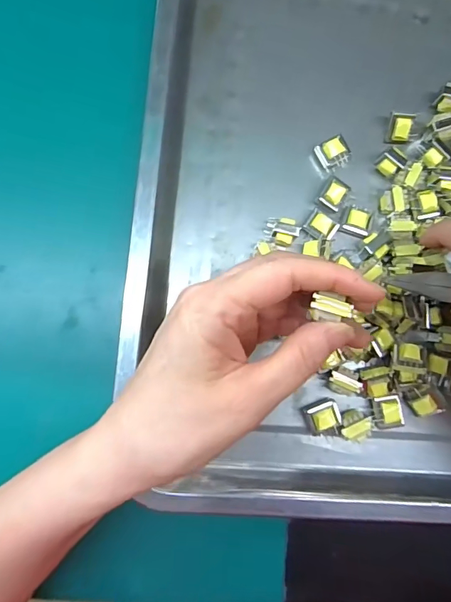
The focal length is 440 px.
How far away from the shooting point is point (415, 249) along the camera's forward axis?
0.266 m

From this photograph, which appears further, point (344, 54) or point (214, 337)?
point (344, 54)

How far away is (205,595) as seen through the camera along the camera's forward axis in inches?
11.09

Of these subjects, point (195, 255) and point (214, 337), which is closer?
point (214, 337)

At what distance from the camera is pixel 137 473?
0.183m

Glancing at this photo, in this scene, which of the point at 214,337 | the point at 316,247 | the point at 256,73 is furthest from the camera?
the point at 256,73

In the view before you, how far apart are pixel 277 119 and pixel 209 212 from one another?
0.081 m

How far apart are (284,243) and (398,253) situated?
7.3 cm

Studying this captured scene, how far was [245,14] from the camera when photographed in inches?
11.35

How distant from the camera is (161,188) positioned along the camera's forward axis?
273mm

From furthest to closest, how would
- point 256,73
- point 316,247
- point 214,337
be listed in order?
point 256,73 → point 316,247 → point 214,337

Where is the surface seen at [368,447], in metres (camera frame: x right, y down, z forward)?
(0.092, 0.093, 0.280)

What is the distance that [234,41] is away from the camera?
28.8 cm

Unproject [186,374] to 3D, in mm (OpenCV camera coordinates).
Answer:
(-15, 29, 181)

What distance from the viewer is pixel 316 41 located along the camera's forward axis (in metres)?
0.288

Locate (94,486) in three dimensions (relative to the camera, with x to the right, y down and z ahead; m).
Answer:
(-0.051, 0.074, 0.189)

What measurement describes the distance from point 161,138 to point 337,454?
22.7 centimetres

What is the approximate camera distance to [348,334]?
0.191m

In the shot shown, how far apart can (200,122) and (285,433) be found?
8.26 inches

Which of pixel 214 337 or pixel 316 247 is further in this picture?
pixel 316 247

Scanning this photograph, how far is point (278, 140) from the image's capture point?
289 millimetres

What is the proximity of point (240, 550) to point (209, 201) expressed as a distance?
22.0cm

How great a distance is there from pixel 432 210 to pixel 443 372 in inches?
4.08
